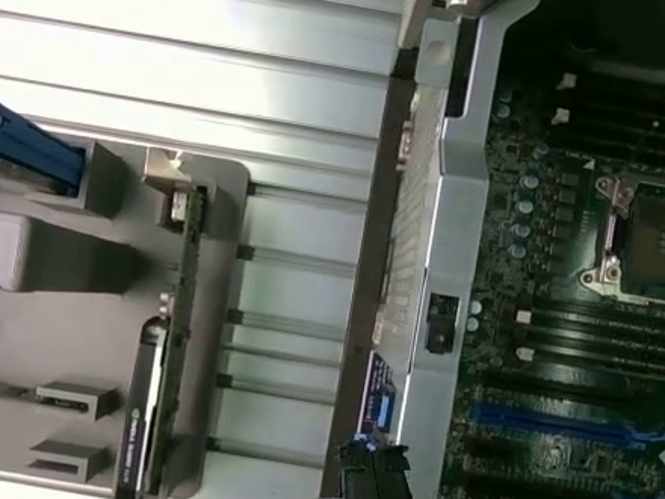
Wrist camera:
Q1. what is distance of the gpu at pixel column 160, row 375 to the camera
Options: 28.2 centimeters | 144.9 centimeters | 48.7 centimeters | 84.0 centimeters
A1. 28.2 centimeters

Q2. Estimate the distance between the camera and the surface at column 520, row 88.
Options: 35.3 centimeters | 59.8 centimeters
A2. 35.3 centimeters

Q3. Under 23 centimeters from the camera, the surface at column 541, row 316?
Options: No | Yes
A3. No

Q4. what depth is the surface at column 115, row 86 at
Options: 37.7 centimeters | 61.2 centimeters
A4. 37.7 centimeters

